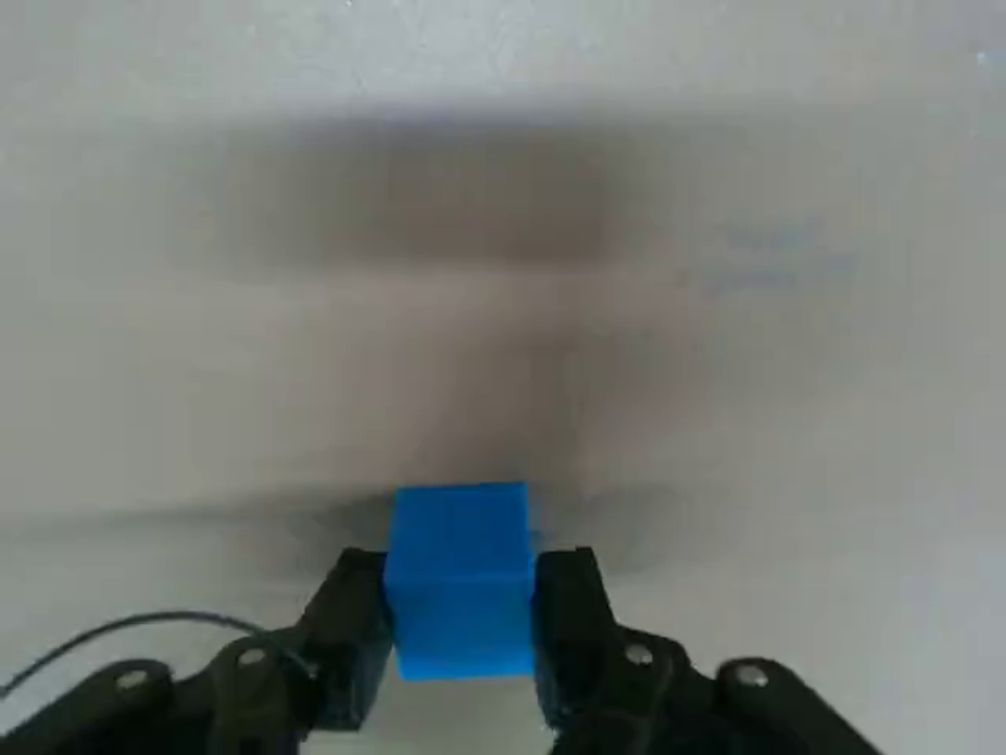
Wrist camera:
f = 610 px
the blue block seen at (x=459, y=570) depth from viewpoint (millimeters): 130
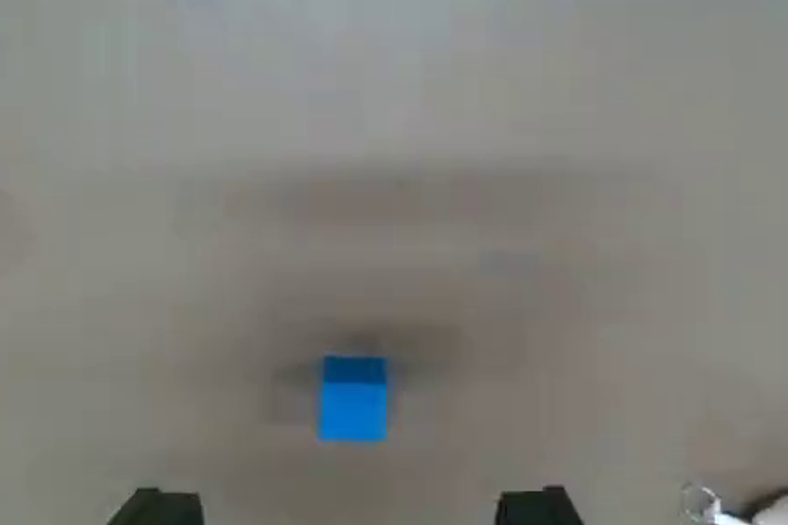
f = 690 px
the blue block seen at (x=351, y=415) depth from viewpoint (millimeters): 372
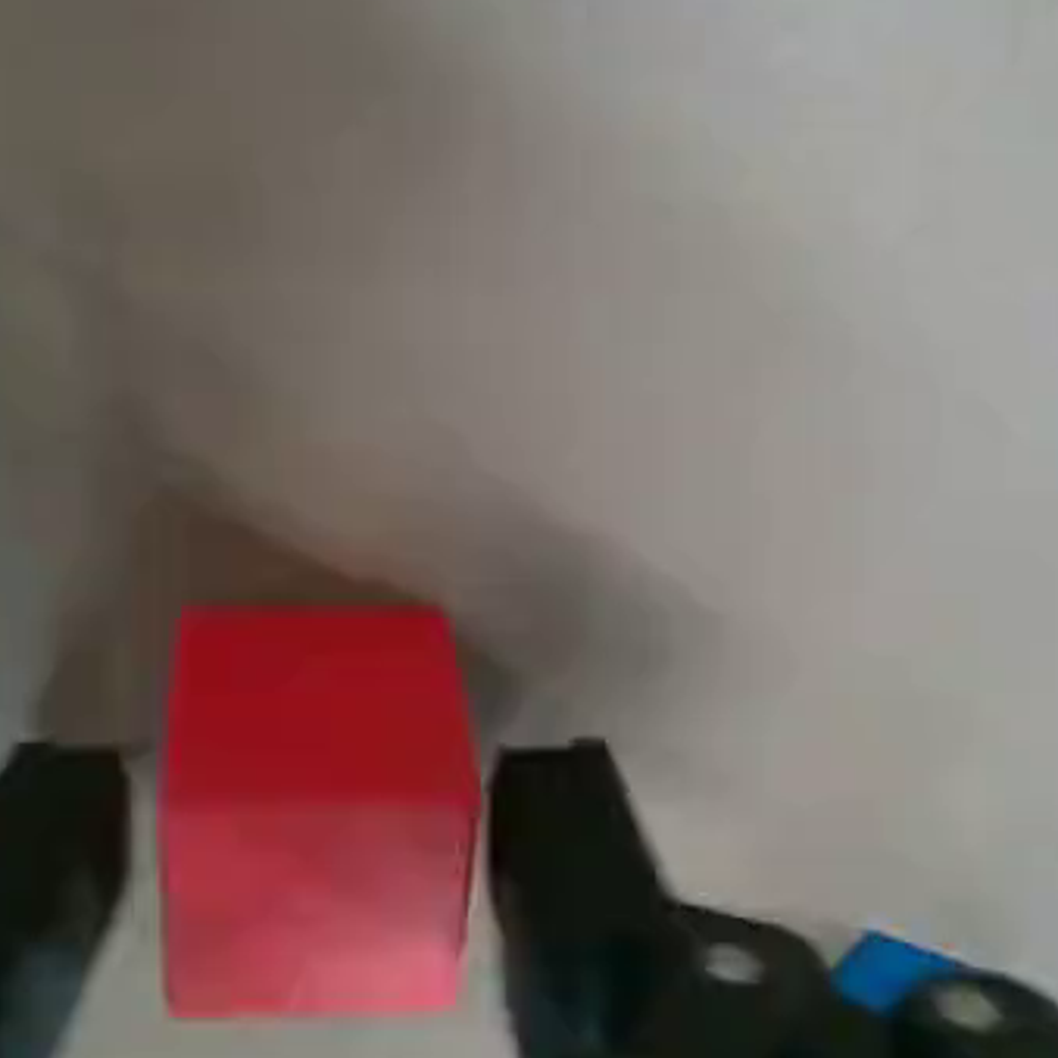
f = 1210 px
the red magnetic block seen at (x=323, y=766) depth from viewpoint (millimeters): 131
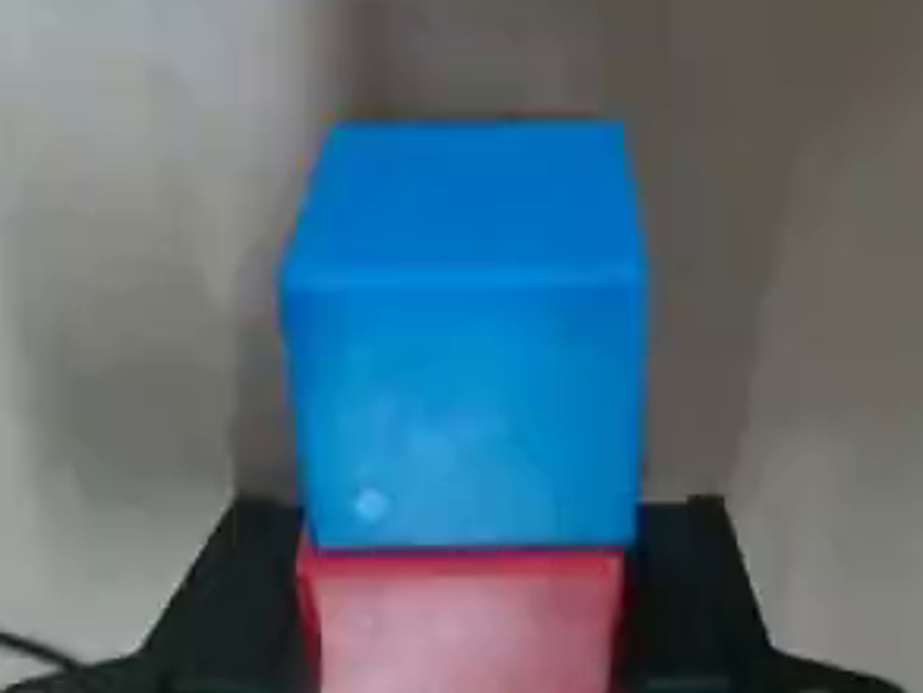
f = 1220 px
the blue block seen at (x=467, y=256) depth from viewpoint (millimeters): 114
